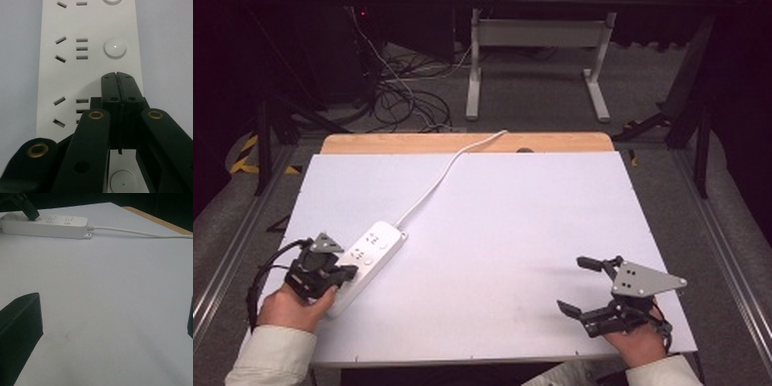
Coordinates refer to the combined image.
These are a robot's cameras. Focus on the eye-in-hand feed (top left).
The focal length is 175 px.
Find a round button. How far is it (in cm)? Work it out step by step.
Position in the image: (115, 46)
Edges: (104, 47), (126, 47)
Span in pixels = 126 - 104 = 22 px
Real span ≈ 1.5 cm
Depth = focal length · real span / span in pixels = 175 · 1.5 / 22 = 11.9 cm
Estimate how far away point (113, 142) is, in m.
0.085
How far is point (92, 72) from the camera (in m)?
0.116
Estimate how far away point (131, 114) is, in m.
0.079
